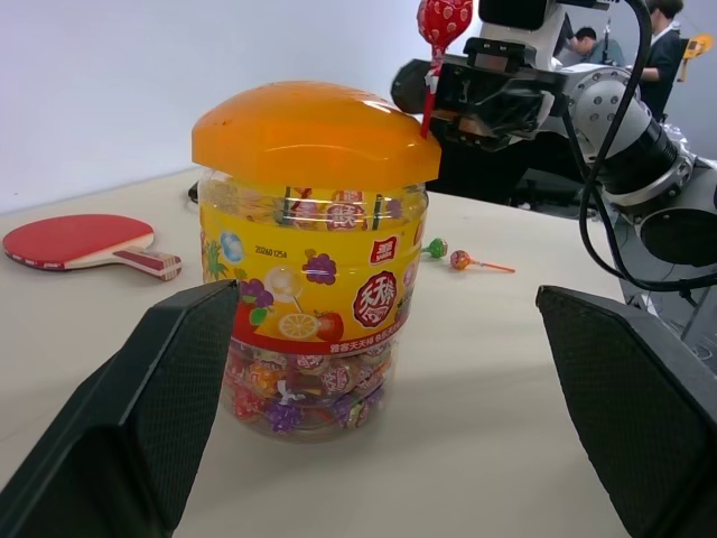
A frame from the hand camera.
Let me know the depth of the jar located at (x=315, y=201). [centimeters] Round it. 21 centimeters
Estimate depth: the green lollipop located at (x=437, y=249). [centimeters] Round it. 55 centimeters
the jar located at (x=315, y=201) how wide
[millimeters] 123 millimeters
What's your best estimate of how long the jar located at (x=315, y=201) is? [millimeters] 213 millimeters
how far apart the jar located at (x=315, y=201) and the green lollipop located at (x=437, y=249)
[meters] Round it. 0.36 meters
